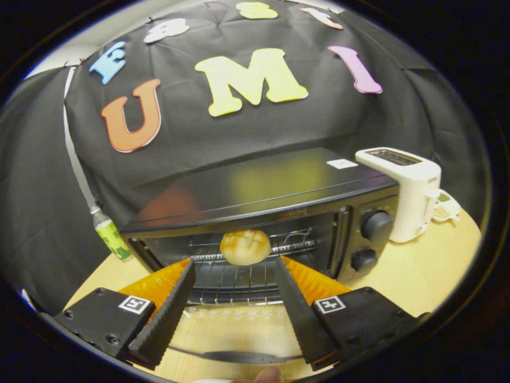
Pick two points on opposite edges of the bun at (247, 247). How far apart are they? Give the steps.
Physical span ≈ 7.1 cm
Endpoints: (219, 247), (271, 247)
Span in pixels = 271 − 219 = 52 px
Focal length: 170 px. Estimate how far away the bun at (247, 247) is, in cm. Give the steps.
Depth = focal length × physical span ÷ span in pixels = 170 × 7.1 ÷ 52 = 23.2 cm
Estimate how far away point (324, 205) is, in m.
0.12
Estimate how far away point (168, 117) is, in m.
0.53
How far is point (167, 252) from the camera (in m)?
0.24
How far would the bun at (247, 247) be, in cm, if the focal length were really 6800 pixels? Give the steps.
Depth = focal length × physical span ÷ span in pixels = 6800 × 7.1 ÷ 52 = 928.5 cm
